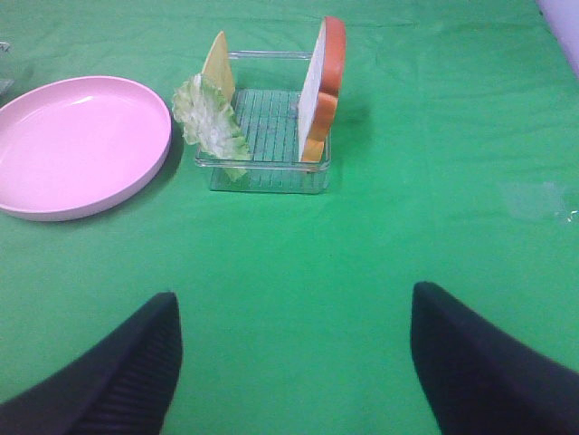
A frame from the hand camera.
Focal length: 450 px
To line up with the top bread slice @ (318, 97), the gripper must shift right.
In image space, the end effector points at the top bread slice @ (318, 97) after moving up.
